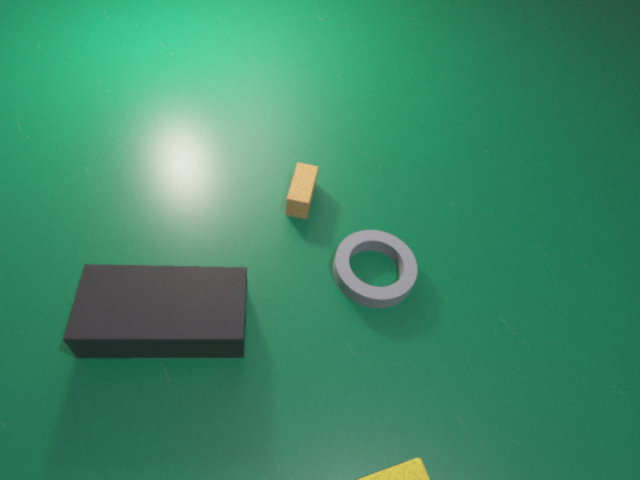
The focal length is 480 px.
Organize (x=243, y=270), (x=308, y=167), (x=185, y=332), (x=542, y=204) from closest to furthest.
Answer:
1. (x=185, y=332)
2. (x=243, y=270)
3. (x=308, y=167)
4. (x=542, y=204)

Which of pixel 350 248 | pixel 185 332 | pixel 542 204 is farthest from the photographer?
pixel 542 204

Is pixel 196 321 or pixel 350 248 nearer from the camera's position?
pixel 196 321

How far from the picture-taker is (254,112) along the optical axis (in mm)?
843

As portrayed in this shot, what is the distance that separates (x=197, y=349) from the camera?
1.795 feet

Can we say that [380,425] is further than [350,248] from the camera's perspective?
No

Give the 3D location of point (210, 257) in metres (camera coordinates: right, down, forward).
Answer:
(-0.150, 0.024, 0.653)

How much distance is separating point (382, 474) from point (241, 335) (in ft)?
0.67

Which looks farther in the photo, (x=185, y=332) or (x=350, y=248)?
(x=350, y=248)

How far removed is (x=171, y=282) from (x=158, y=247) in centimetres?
10.8

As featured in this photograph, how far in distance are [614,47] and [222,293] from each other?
3.675 feet

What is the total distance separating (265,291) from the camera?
631mm

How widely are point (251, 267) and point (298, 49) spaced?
0.54 metres

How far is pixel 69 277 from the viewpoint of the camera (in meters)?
0.61

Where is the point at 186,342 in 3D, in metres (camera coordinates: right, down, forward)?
(-0.148, 0.114, 0.531)

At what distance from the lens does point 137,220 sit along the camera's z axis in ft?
2.22

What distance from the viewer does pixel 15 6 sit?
3.125 ft

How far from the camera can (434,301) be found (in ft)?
2.14

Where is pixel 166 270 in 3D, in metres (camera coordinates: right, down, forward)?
(-0.184, 0.037, 0.573)

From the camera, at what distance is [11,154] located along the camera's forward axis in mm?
722

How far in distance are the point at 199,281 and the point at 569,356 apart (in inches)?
19.07

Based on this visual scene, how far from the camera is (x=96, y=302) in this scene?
538mm

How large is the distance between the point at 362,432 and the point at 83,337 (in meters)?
0.32
